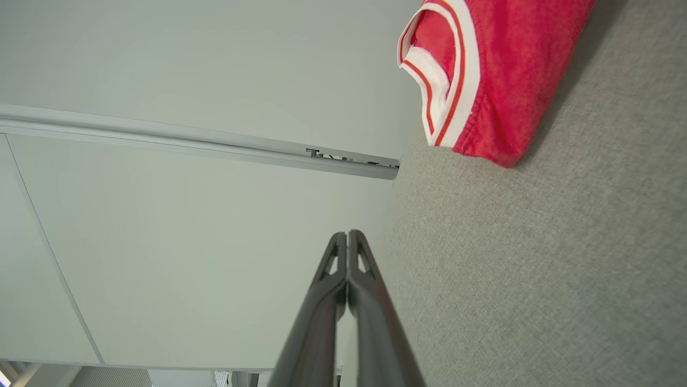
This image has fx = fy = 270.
<question>Please tell me the depth of pixel (579, 239) as seen from the camera.
A) 142 millimeters B) 96 millimeters</question>
<answer>A) 142 millimeters</answer>
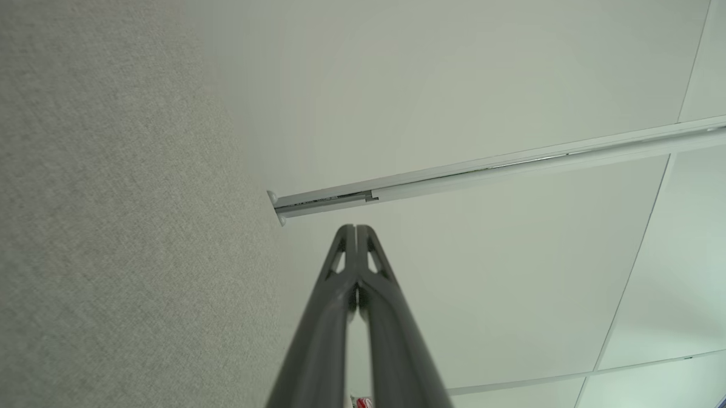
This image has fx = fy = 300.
<question>Please tell me the depth of pixel (522, 401) as seen from the camera.
A) 1193 millimeters B) 2210 millimeters C) 4093 millimeters</question>
<answer>A) 1193 millimeters</answer>
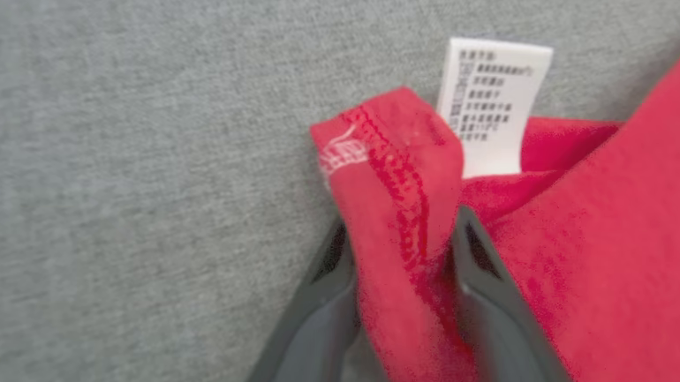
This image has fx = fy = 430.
<question>Please tell me the depth of pixel (125, 248) as seen from the camera.
A) 193 millimeters B) 386 millimeters C) 96 millimeters D) 48 millimeters</question>
<answer>C) 96 millimeters</answer>
